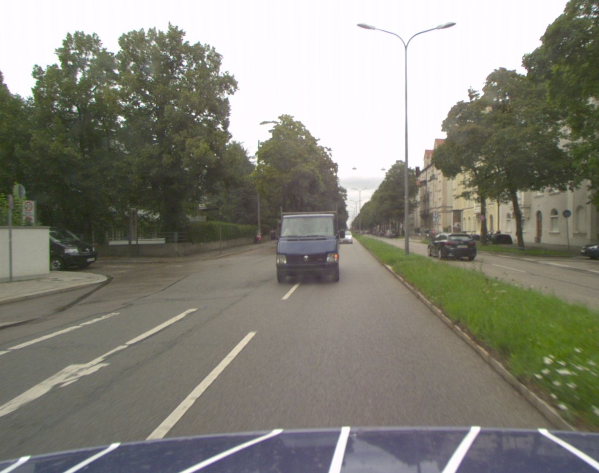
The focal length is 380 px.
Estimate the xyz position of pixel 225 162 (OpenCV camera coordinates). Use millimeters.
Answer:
(-3828, -4033, 21712)

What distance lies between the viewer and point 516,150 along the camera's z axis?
857 inches

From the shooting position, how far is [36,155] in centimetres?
2175

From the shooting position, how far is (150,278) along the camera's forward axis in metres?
15.7

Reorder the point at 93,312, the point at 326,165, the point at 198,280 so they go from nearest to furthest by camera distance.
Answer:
the point at 93,312
the point at 198,280
the point at 326,165

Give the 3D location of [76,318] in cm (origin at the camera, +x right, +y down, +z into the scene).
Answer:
(-473, 178, 904)

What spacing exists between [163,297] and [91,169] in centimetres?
1540

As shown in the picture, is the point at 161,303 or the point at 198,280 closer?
the point at 161,303

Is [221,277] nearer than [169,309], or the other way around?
[169,309]

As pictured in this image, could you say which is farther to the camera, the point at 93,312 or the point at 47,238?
the point at 47,238

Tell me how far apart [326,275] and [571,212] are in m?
30.4

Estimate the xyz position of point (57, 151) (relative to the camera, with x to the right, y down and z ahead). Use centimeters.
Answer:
(-1192, -430, 2103)

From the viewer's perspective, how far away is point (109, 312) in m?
9.50

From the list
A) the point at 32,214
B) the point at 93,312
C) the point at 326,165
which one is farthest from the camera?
the point at 326,165

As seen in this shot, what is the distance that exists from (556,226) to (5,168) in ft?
136

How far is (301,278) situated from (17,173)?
20072 millimetres

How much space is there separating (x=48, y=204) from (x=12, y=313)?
716 inches

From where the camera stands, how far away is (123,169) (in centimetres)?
2309

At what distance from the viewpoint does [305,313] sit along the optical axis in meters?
7.90

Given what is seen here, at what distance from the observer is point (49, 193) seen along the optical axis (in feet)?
79.2

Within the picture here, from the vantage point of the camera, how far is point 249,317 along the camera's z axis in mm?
7786

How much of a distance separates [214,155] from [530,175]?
741 inches

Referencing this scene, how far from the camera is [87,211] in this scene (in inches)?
1007
